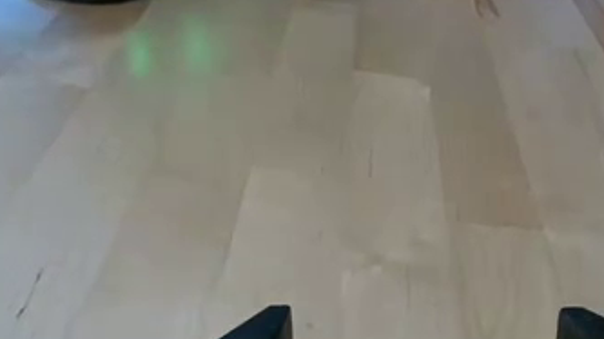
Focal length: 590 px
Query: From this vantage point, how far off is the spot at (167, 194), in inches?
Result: around 10 inches
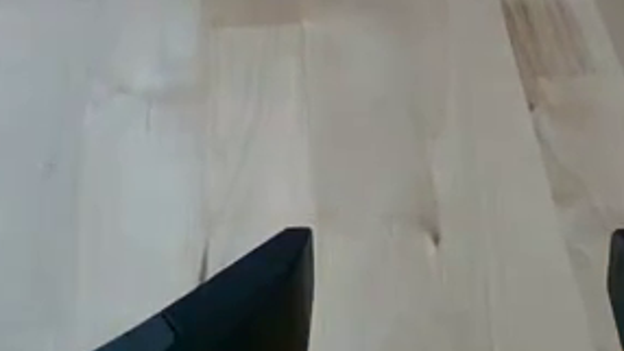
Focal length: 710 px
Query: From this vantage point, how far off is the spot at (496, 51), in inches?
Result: around 12 inches
